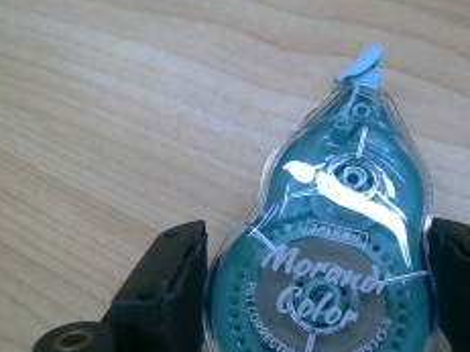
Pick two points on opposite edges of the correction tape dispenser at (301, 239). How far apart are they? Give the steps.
Physical size ≈ 3.8 cm
Endpoints: (226, 243), (424, 233)
Apparent size = √((424 - 226)² + (243 - 233)²) = 198 px
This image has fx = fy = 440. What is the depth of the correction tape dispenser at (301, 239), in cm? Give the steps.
Distance = focal length × physical size / apparent size = 440 × 3.8 / 198 = 8.4 cm
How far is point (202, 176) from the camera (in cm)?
12.7
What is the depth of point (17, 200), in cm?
12.6
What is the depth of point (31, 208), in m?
0.12
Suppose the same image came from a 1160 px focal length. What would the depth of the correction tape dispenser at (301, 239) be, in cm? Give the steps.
Distance = focal length × physical size / apparent size = 1160 × 3.8 / 198 = 22.3 cm
